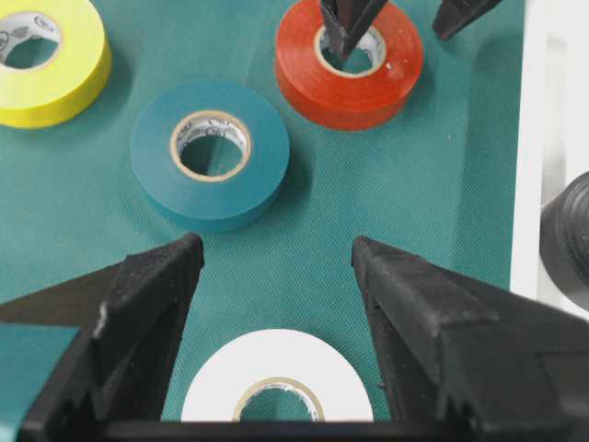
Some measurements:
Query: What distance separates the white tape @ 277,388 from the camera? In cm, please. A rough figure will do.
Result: 25 cm.
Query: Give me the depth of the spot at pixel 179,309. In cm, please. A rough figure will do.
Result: 14 cm.
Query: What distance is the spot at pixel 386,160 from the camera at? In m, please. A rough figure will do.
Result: 0.30 m.
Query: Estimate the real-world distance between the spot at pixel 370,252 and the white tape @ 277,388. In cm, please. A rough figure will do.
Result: 13 cm.
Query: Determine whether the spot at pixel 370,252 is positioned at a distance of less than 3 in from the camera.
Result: No.
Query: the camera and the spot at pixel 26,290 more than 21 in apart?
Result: No.
